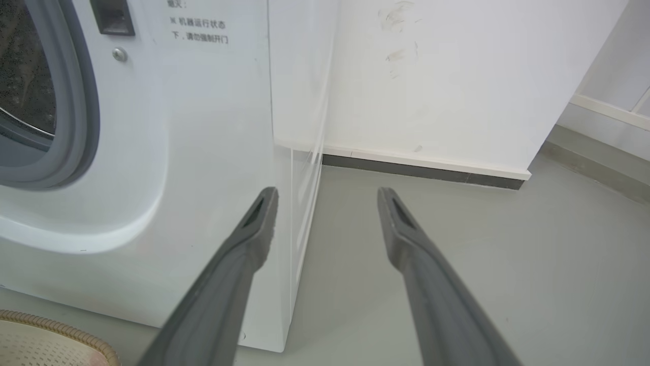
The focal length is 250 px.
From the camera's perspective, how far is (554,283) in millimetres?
558

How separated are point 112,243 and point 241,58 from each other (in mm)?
263

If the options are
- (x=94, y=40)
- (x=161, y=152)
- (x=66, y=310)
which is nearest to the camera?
(x=94, y=40)

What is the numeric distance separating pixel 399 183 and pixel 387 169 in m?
0.069

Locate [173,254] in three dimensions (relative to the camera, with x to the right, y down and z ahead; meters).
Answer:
(-0.152, 0.076, 0.253)

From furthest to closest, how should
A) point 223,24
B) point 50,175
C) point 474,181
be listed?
point 474,181 > point 50,175 > point 223,24

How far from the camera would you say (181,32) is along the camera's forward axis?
12.4 centimetres

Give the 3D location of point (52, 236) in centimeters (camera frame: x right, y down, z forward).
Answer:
(-33.1, 6.9, 29.0)

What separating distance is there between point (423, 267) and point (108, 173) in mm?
271

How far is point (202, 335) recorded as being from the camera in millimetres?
56

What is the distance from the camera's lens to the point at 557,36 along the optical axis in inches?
22.28

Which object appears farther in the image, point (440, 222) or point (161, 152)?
point (440, 222)

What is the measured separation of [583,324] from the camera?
483mm

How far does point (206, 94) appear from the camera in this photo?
143mm

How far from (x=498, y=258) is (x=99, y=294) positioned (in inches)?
31.69

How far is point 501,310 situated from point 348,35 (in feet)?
2.376

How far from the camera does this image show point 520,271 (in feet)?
1.904

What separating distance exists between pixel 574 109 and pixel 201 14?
1.510 metres

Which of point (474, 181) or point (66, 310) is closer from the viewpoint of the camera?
point (66, 310)

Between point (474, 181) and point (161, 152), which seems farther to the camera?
point (474, 181)

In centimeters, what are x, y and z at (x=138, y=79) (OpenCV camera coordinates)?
(-12.2, -6.6, 16.2)

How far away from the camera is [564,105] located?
65.1cm

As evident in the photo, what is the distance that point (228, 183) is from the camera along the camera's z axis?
18.2 centimetres
